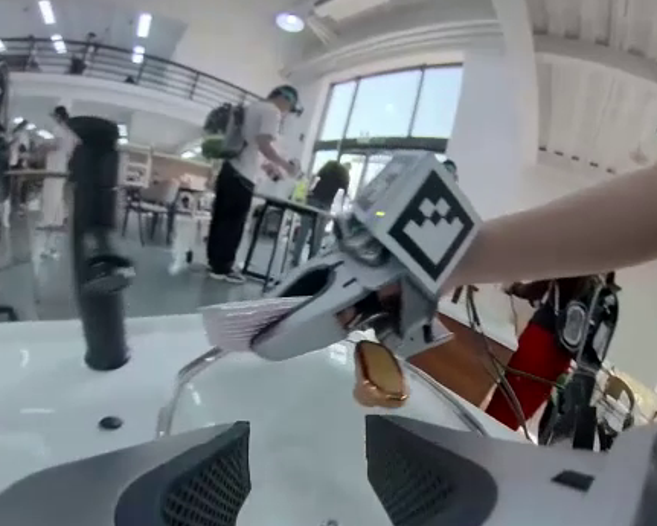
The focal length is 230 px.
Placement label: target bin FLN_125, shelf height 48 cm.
### Can you tell how far the point at x=334, y=142 is from the camera? [feet]
16.9 ft

### Depth to the point at x=298, y=124, please. [feet]
18.3 ft

### Quick one: depth of the spot at x=378, y=372? [feet]
0.5 ft

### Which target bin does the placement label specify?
The placement label specifies target bin FLN_125.

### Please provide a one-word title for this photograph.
Workshop

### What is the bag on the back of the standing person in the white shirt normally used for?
It is normally used for carrying personal belongings on one's back.

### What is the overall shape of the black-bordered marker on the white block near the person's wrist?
A square

